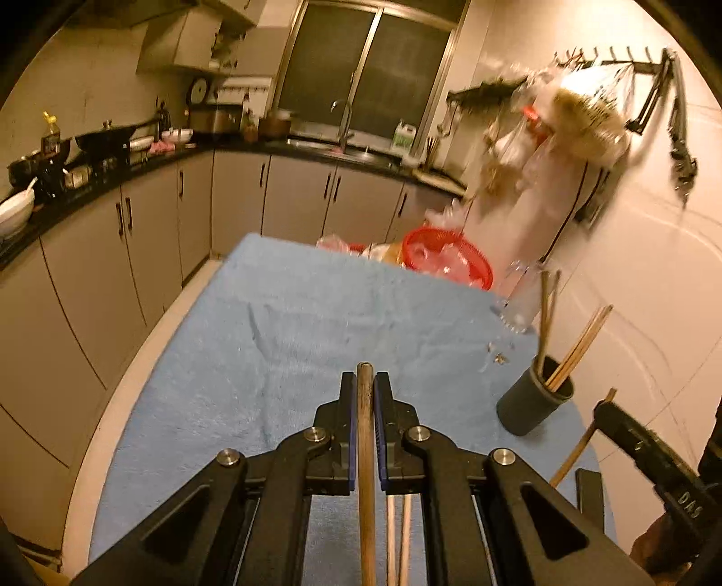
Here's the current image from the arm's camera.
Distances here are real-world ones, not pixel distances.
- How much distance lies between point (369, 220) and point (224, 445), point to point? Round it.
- 143 cm
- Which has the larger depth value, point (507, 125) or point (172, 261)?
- point (172, 261)
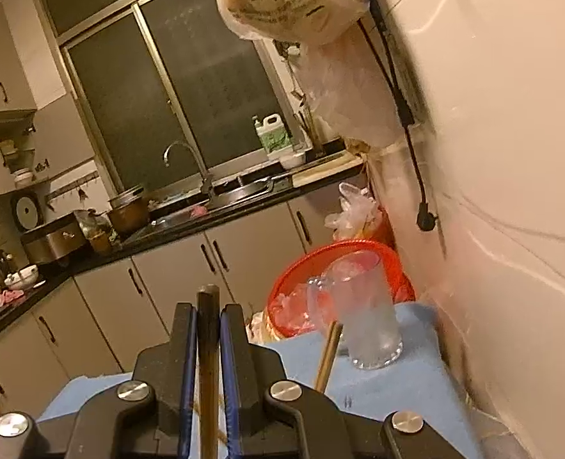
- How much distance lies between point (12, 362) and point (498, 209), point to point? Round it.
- 154 cm
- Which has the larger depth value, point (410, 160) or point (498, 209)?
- point (410, 160)
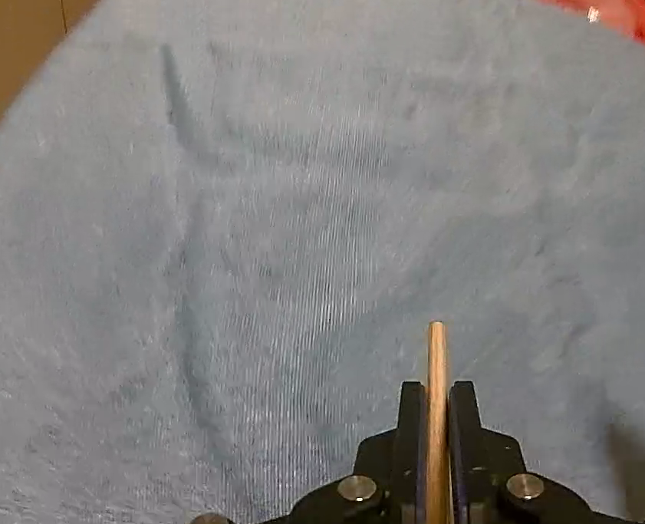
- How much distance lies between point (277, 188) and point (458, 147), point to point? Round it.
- 10 cm
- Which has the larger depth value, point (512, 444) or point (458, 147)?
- point (458, 147)
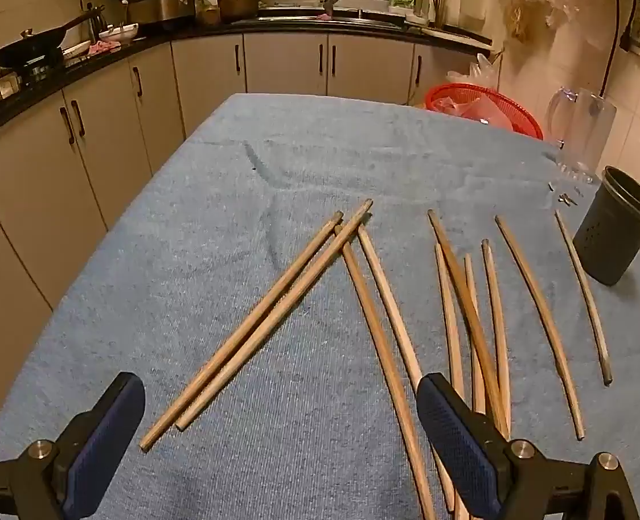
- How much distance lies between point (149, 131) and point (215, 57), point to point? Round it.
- 46 cm
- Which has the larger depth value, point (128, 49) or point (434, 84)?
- point (434, 84)
